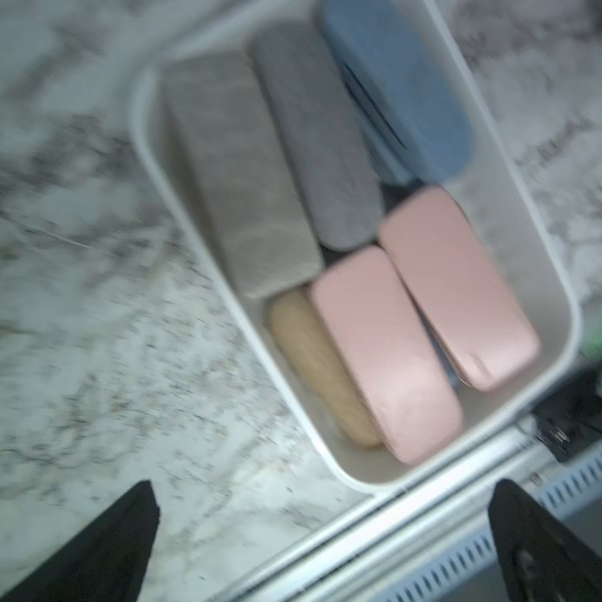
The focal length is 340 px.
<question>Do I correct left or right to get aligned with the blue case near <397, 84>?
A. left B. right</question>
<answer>B</answer>
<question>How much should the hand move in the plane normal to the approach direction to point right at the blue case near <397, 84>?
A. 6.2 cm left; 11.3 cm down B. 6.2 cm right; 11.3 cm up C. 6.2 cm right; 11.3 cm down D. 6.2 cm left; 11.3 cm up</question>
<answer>B</answer>
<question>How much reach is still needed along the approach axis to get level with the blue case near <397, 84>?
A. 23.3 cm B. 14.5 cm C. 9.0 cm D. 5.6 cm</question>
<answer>A</answer>
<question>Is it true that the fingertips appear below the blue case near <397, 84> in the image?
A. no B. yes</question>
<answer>B</answer>
